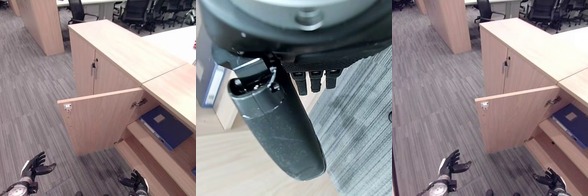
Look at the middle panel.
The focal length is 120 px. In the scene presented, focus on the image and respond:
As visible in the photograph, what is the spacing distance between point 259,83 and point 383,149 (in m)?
0.684

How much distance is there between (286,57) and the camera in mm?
62

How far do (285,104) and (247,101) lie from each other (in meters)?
0.018

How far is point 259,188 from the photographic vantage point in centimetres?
36.5

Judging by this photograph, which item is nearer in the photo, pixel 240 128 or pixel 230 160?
pixel 230 160

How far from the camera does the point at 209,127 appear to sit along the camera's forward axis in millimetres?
400

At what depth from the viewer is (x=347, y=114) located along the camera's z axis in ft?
2.116

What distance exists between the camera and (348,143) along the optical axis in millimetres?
631

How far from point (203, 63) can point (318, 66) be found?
1.732ft

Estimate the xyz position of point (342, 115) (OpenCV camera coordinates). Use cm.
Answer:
(26.9, 9.8, 66.0)

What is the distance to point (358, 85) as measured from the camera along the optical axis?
624 millimetres

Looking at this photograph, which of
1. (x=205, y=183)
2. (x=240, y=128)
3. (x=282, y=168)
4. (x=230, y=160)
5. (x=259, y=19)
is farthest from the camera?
(x=240, y=128)

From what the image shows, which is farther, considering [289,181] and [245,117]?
[289,181]

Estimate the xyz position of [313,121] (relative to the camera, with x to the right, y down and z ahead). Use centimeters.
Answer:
(12.4, 14.5, 76.0)

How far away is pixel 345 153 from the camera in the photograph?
634mm

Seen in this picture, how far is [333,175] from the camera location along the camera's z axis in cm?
62.0

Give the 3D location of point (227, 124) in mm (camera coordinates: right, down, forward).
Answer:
(-216, 86, 416)

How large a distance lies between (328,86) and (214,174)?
36.5cm

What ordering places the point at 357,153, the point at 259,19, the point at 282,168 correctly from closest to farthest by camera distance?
1. the point at 259,19
2. the point at 282,168
3. the point at 357,153

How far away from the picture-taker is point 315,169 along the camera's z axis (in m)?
0.088

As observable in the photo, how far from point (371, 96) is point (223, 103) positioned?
0.637m

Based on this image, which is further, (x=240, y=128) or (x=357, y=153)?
(x=357, y=153)

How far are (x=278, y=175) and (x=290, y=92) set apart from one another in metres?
0.452
